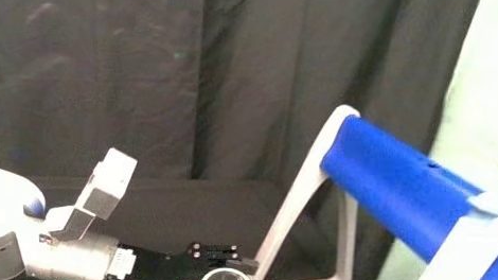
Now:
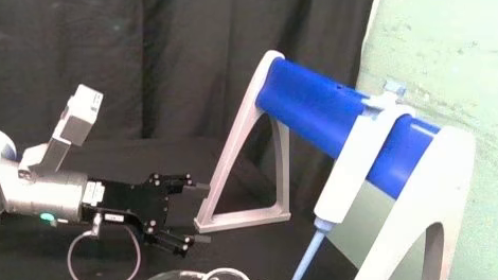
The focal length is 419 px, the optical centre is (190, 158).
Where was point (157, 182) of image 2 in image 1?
[197, 254]
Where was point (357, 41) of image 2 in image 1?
[441, 89]
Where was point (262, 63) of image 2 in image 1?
[331, 119]
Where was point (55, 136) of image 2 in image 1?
[78, 206]
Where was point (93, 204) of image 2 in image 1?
[120, 276]
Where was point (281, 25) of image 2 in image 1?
[354, 66]
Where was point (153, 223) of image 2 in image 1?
out of view
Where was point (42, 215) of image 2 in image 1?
out of view
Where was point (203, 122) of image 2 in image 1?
[259, 166]
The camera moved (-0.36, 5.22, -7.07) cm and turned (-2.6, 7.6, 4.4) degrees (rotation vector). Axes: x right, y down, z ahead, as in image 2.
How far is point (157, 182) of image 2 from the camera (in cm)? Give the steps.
Match in image 1: (197, 254)
Lens distortion: small
Without the rotation = (197, 254) rotated by (2.6, -7.6, -4.4) degrees = (148, 236)
Parallax in y = 236 - 182 = 54 px
Pixels from centre = 236 - 158 = 78 px
Depth = (focal length · move down - pixels from centre · move ahead) / parallax = (419 · 5.22 - 78 · (-7.07)) / 54 = (2187.18 - (-551.46)) / 54 = 2738.64 / 54 = 50.7 cm
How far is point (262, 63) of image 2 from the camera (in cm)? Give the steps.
Match in image 1: (331, 119)
Lens distortion: small
Without the rotation = (331, 119) rotated by (2.6, -7.6, -4.4) degrees = (268, 93)
Parallax in y = 93 - 63 = 30 px
Pixels from centre = 93 - 158 = -65 px
Depth = (focal length · move down - pixels from centre · move ahead) / parallax = (419 · 5.22 - (-65) · (-7.07)) / 30 = (2187.18 - 459.55) / 30 = 1727.63 / 30 = 57.6 cm
